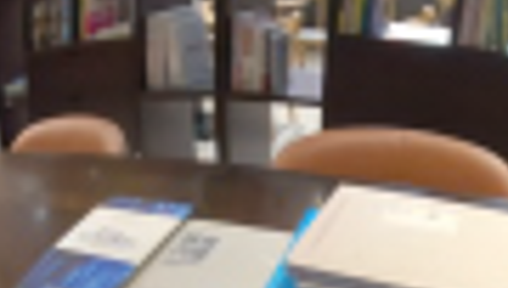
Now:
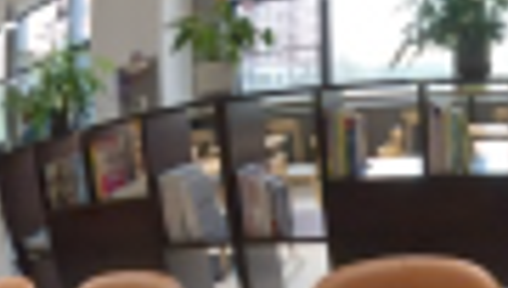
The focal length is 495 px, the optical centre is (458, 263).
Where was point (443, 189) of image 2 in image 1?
[470, 65]
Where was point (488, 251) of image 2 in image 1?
out of view
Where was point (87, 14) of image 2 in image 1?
out of view
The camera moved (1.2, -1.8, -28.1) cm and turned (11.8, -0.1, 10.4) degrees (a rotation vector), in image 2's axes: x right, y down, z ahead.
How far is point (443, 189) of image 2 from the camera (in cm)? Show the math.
Match in image 1: (470, 65)
Lens distortion: too large to triangulate
Depth ≈ 172.5 cm
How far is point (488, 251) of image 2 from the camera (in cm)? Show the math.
Match in image 1: out of view, so can't triangulate
Depth ≈ 179.7 cm
